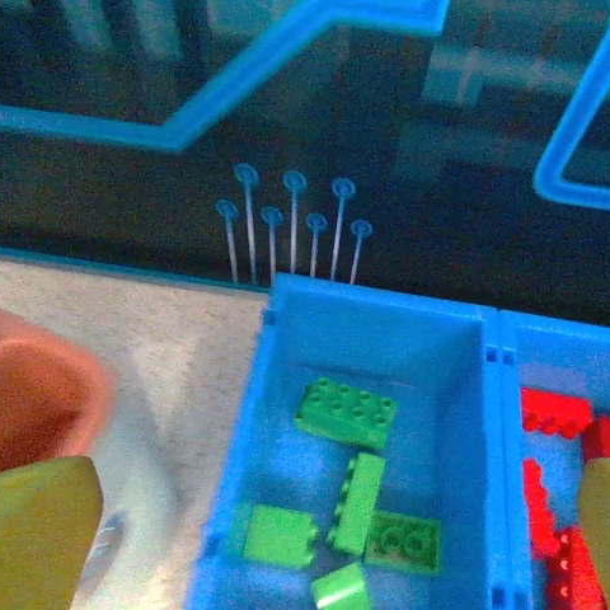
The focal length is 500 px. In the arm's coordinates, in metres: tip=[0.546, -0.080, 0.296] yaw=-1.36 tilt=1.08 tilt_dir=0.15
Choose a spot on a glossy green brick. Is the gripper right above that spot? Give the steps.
Glossy green brick: at (338, 590)
Spot straight below the gripper: (292, 599)
Offset right in the image ≈ 0.027 m
Offset up in the image ≈ 0.003 m
Image right, in the arm's axes = (cos(yaw), sin(yaw)) = (cos(-1.36), sin(-1.36)) = (0.209, -0.978)
Image up, in the arm's axes = (-sin(yaw), cos(yaw)) = (0.978, 0.209)
Move = offset right * image right + offset up * image up = 0.027 * (0.209, -0.978) + 0.003 * (0.978, 0.209) = (0.009, -0.026) m
New position = tip + move = (0.546, -0.080) + (0.009, -0.026) = (0.555, -0.106) m
Distance to move = sqrt(0.009^2 + (-0.026)^2) = 0.028 m
Lined up (within 0.02 m)? 0.028 >= 0.02, so no
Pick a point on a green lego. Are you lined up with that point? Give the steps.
Green lego: at (345, 413)
Spot straight below the gripper: (292, 599)
Offset right in the image ≈ 0.031 m
Offset up in the image ≈ 0.118 m
Image right, in the arm's axes = (cos(yaw), sin(yaw)) = (cos(-1.36), sin(-1.36)) = (0.209, -0.978)
Image up, in the arm's axes = (-sin(yaw), cos(yaw)) = (0.978, 0.209)
Move = offset right * image right + offset up * image up = 0.031 * (0.209, -0.978) + 0.118 * (0.978, 0.209) = (0.122, -0.006) m
New position = tip + move = (0.546, -0.080) + (0.122, -0.006) = (0.668, -0.086) m
Distance to move = sqrt(0.122^2 + (-0.006)^2) = 0.122 m
Lined up (within 0.02 m)? 0.122 >= 0.02, so no
